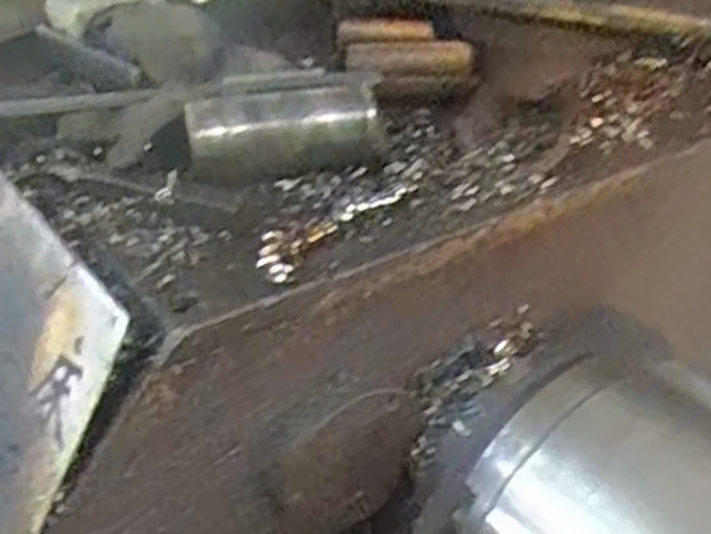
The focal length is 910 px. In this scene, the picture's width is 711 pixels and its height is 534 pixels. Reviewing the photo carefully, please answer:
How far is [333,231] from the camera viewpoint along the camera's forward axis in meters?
0.478

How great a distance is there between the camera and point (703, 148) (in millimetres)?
606

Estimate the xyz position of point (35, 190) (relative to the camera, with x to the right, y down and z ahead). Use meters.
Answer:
(-0.185, -0.044, 0.518)

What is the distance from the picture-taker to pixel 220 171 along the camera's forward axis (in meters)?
0.493

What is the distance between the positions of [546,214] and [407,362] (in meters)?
0.117

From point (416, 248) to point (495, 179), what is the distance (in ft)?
0.247

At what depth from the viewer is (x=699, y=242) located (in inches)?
27.65

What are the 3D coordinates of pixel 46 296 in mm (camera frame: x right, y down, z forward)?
(-153, 14, 444)

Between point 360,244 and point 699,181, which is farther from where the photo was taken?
point 699,181

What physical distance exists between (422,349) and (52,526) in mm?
217

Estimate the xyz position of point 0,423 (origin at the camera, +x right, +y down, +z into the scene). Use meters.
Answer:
(-0.179, 0.079, 0.451)

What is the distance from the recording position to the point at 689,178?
2.016 ft

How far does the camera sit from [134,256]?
1.503ft

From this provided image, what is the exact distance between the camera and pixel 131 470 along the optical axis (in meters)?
0.432

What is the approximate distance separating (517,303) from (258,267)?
0.616ft

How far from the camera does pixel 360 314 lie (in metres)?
0.473

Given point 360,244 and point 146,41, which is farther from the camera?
point 146,41

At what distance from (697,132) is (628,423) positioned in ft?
0.800

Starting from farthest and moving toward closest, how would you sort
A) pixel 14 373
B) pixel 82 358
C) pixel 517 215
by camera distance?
pixel 517 215
pixel 14 373
pixel 82 358

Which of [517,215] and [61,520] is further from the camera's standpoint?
[517,215]

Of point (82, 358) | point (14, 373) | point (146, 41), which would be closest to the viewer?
point (82, 358)

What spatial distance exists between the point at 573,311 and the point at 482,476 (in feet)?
0.591

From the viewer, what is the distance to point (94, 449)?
0.415 m
